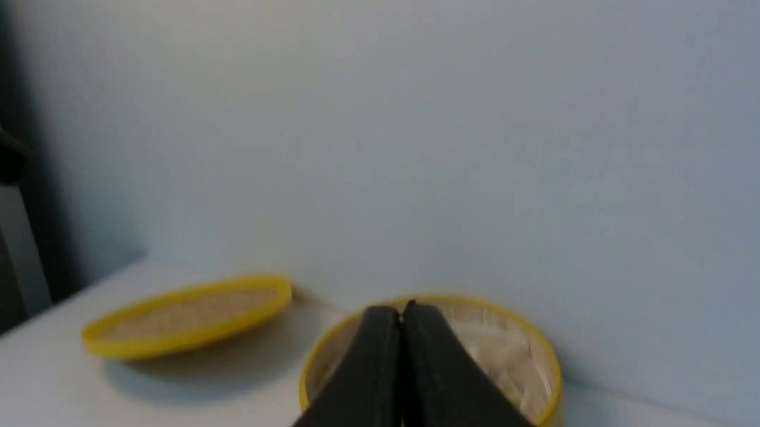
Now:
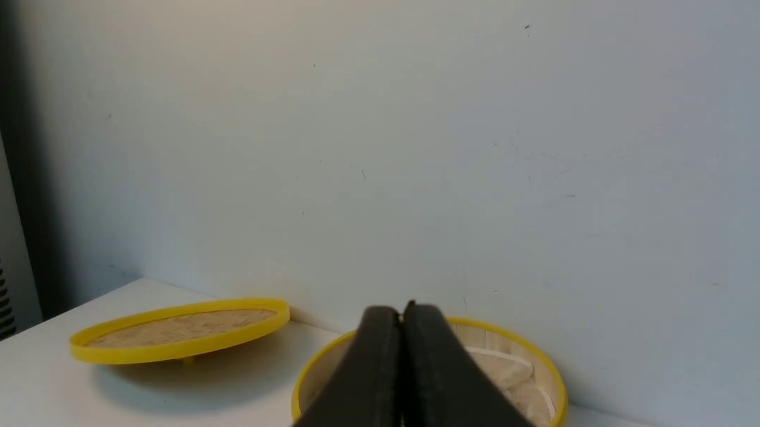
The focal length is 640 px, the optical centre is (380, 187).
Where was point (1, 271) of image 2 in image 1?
[7, 259]
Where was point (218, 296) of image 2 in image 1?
[222, 278]
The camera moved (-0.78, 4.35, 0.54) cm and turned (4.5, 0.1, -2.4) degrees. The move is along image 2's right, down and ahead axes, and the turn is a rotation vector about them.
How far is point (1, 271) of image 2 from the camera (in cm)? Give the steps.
Match in image 1: (7, 259)
Lens distortion: small
With the camera's turn undone = (7, 259) rotated by (-4.5, -0.1, 2.4) degrees = (-2, 295)
Parallax in y = 295 - 271 = 24 px
Pixels from centre = 295 - 187 = 108 px
Depth = (focal length · move down - pixels from centre · move ahead) / parallax = (640 · 4.35 - 108 · 0.54) / 24 = (2784 - 58.32) / 24 = 2725.68 / 24 = 113.6 cm
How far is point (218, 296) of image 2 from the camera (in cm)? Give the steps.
Match in image 1: (222, 278)
Lens distortion: small
With the camera's turn undone = (222, 278) rotated by (-4.5, -0.1, 2.4) degrees = (214, 323)
Parallax in y = 323 - 296 = 27 px
Pixels from centre = 323 - 187 = 136 px
Depth = (focal length · move down - pixels from centre · move ahead) / parallax = (640 · 4.35 - 136 · 0.54) / 27 = (2784 - 73.44) / 27 = 2710.56 / 27 = 100.4 cm
